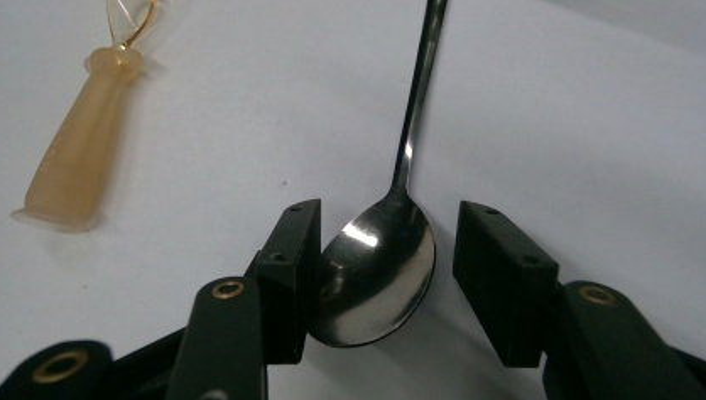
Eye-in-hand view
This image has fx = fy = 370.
distance camera to the long steel spoon at pixel (379,269): 3.7 inches
the spot at pixel (34,145) vs the spot at pixel (249,257) depth delta: 1.3 inches
the spot at pixel (49,107) distance from lens: 6.3 inches
depth of the spot at pixel (597,137): 4.6 inches
the spot at pixel (358,365) range from camera: 4.0 inches
lens-to-spot at pixel (548,140) distance: 4.7 inches
